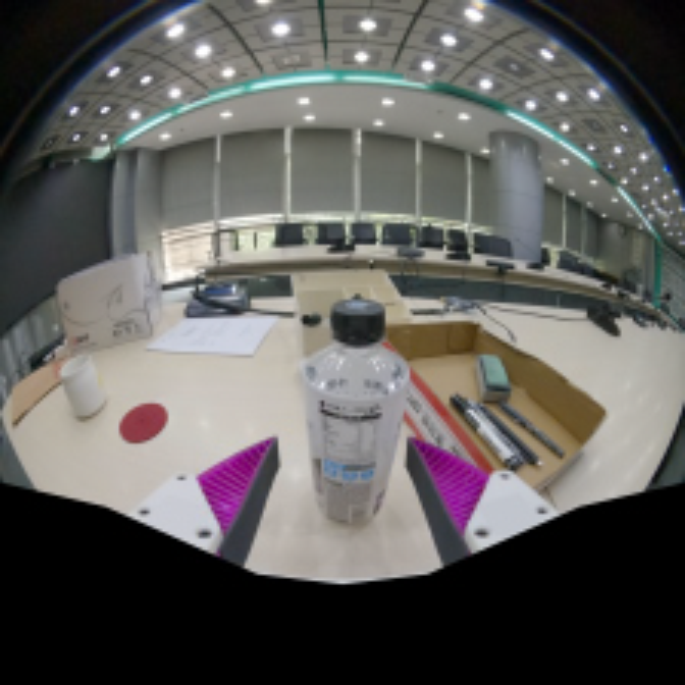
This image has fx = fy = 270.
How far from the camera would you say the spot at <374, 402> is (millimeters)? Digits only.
140
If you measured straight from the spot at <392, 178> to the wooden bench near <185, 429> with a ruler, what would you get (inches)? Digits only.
224.8
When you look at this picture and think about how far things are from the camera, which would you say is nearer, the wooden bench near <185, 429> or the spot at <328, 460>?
spot at <328, 460>
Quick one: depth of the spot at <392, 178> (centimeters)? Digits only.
468.9
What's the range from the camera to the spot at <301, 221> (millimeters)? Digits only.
4765
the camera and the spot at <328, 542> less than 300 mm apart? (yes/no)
Yes
